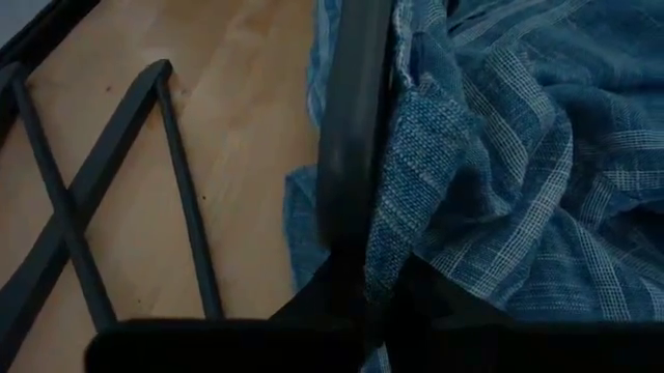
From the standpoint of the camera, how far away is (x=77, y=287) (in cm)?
20.0

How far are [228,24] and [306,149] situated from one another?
0.20 m

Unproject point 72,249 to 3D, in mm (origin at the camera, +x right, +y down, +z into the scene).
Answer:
(-161, 36, 204)

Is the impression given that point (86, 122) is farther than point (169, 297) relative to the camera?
Yes

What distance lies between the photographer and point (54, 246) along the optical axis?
208 mm

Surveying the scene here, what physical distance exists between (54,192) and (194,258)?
0.12m

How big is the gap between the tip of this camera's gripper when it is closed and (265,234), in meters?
0.12

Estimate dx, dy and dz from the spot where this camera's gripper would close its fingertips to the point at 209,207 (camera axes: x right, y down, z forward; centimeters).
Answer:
(-9.6, -0.7, 12.1)

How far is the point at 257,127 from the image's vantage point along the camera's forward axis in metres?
0.27

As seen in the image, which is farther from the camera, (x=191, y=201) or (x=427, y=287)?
(x=191, y=201)

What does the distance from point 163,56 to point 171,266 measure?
0.747 ft

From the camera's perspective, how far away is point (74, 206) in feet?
0.74

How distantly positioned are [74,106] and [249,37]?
0.562ft

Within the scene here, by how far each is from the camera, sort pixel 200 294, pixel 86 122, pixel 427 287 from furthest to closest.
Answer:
pixel 86 122 → pixel 200 294 → pixel 427 287

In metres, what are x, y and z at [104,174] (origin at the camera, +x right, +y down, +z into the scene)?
(-0.167, -0.011, 0.241)

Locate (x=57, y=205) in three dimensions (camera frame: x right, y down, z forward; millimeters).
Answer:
(-185, 10, 222)

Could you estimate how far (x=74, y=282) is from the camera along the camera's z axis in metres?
0.20

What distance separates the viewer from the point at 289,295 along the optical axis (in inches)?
7.66

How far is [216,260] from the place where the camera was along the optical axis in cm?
20.9

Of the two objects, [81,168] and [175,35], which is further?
[175,35]

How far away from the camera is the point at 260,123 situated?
27.4cm

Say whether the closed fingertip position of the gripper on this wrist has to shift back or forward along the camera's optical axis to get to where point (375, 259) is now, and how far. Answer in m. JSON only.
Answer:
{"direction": "back", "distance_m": 0.030}

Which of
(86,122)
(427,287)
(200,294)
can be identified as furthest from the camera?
(86,122)

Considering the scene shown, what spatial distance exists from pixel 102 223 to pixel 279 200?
0.12m

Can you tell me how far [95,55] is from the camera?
1.095 feet

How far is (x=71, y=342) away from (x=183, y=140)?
0.15m

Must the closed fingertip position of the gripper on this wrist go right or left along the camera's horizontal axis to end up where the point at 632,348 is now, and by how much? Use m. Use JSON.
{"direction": "right", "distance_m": 0.021}
